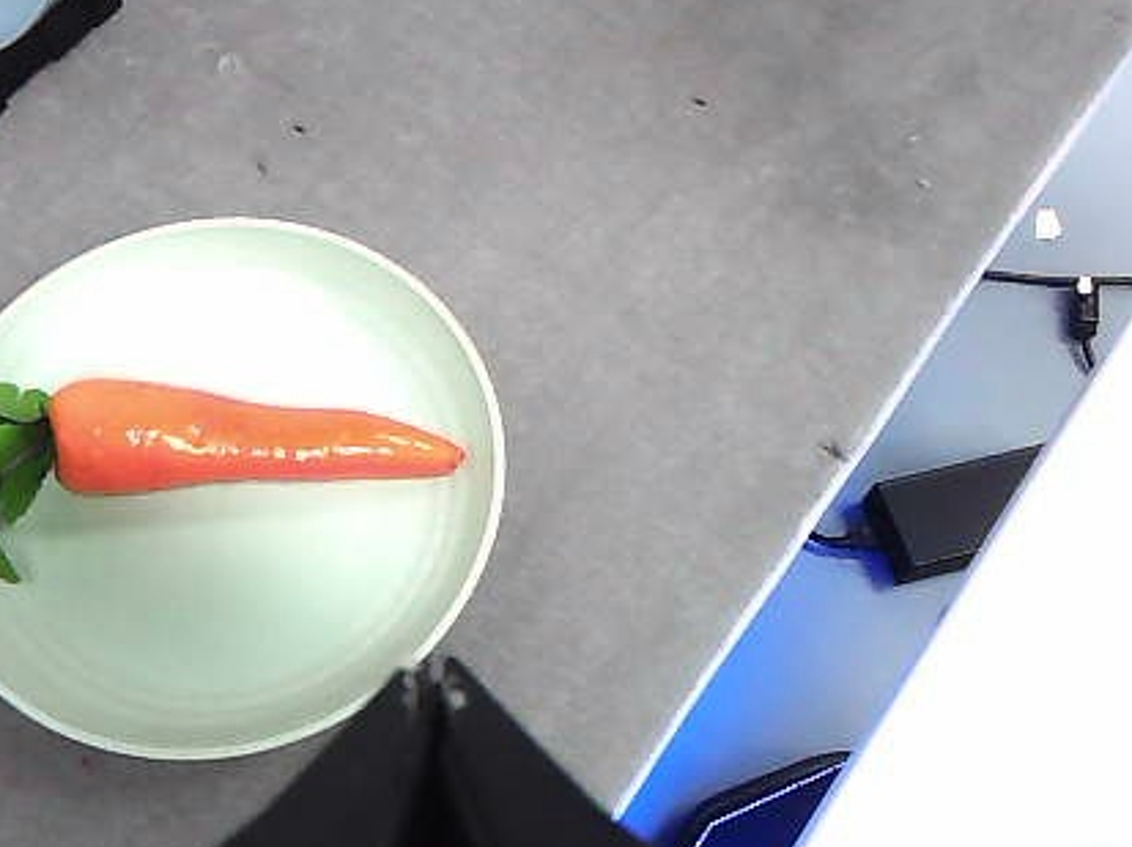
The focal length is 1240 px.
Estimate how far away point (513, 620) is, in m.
0.425
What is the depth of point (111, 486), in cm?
42.2
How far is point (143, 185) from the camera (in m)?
0.504
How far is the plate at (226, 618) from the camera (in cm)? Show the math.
Actual size: about 19.5 cm
Edge pixels: (107, 746), (318, 231)
Size in the image = sqrt((318 - 107)^2 + (746 - 231)^2) = 557 px
Depth = focal length * actual size / size in the image = 1240 * 19.5 / 557 = 43.4 cm
